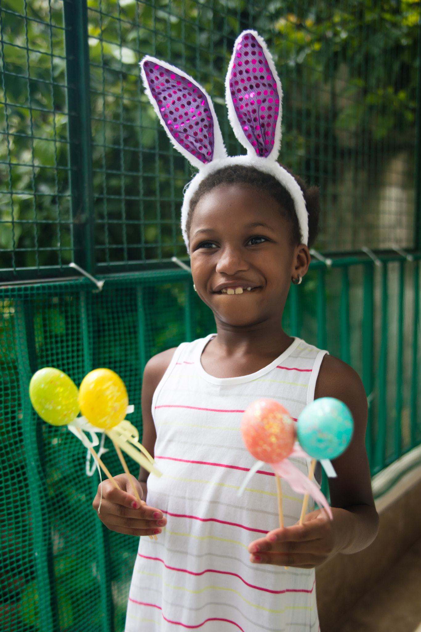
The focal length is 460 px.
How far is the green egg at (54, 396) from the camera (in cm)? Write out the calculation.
Edge pixels: (54, 368), (54, 425)
Physical span ~ 9.9 cm
Span in the image = 425 - 368 = 57 px
Distance = focal length * physical span / span in the image = 460 * 9.9 / 57 = 79.9 cm
